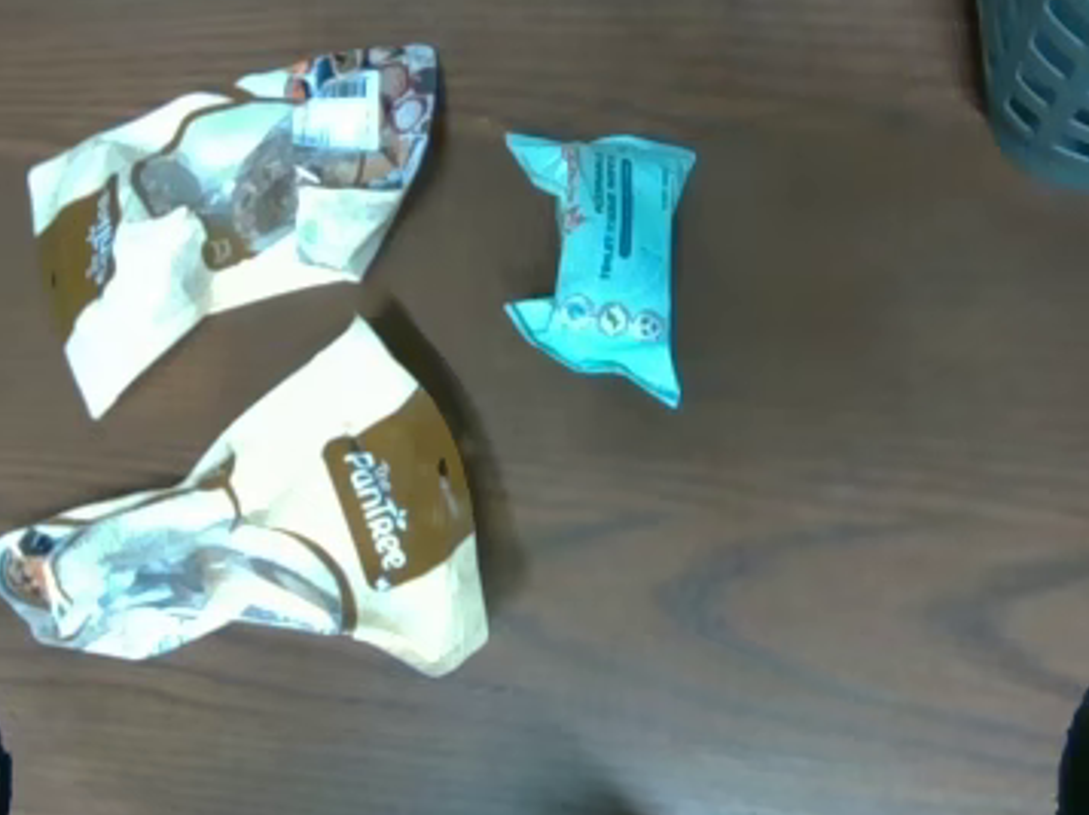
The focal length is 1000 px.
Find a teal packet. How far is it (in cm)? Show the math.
Position in the image: (602, 325)
Edges: (586, 374), (601, 139)
Apparent size = sqrt((601 - 586)^2 + (374 - 139)^2) = 235 px
True size: about 10.4 cm
Depth = focal length * true size / apparent size = 1000 * 10.4 / 235 = 44.3 cm
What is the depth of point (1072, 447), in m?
0.400
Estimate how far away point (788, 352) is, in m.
0.431
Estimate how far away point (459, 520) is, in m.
0.401
